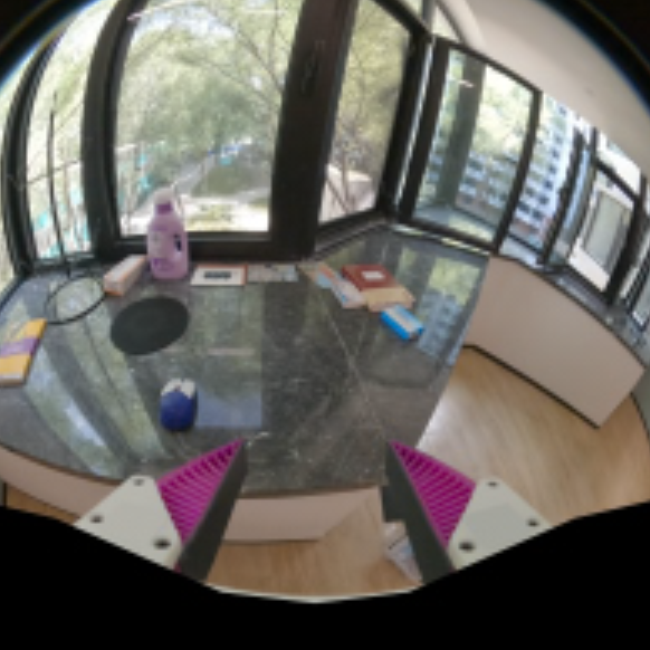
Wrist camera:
[request] Say the depth of the pink bottle at (x=165, y=232). Report lengths in cm. Reply in plain English.
[reply] Estimated at 68.8 centimetres.
[request] Figure out the depth difference between the point at (x=149, y=296) and the closer point at (x=209, y=383)
Report lengths in cm. Reply in plain English.
[reply] 17.5 centimetres more distance.
[request] Checking: how far is the point at (x=326, y=366) from my camera right now in cm? Reply in plain English.
[reply] About 62.4 centimetres from the camera.
[request] The dark stone table at (x=276, y=383) is how far from the camera in cm? Reply in plain English.
[reply] It's roughly 56.6 centimetres from the lens.
